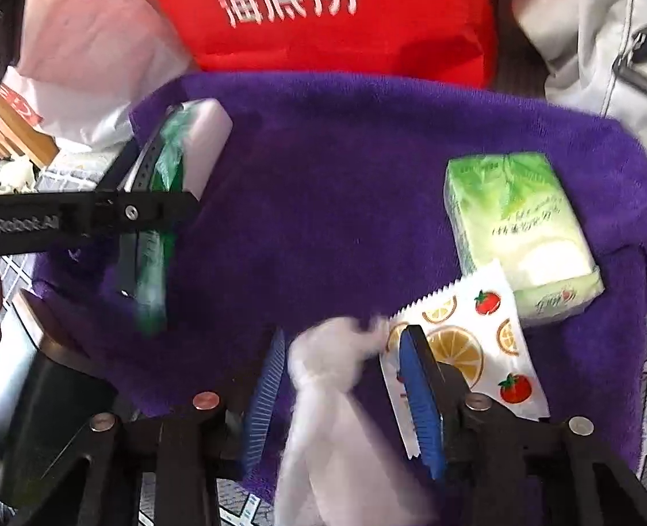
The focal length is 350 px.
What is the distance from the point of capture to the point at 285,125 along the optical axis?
22.7 centimetres

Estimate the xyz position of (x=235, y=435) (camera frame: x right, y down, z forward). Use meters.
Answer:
(-0.020, 0.038, 0.071)

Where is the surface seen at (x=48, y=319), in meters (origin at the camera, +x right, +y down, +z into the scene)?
(-0.154, 0.034, 0.153)

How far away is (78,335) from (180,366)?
2.48 inches

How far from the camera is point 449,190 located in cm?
15.1

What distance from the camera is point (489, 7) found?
0.448 ft

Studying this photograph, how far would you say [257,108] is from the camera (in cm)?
23.2

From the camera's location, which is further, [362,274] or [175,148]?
[175,148]

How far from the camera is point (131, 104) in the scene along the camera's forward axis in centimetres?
25.6

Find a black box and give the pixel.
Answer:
[42,404]

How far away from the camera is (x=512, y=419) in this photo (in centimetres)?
6.8

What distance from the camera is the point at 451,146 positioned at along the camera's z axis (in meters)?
0.18

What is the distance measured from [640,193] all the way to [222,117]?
252 mm

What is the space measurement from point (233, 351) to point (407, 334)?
9.4 cm

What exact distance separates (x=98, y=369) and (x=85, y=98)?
22.7 centimetres

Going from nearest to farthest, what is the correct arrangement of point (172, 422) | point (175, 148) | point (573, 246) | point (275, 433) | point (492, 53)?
point (172, 422) → point (573, 246) → point (275, 433) → point (492, 53) → point (175, 148)

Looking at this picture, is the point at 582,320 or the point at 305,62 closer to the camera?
the point at 582,320

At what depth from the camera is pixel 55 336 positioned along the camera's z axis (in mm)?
142
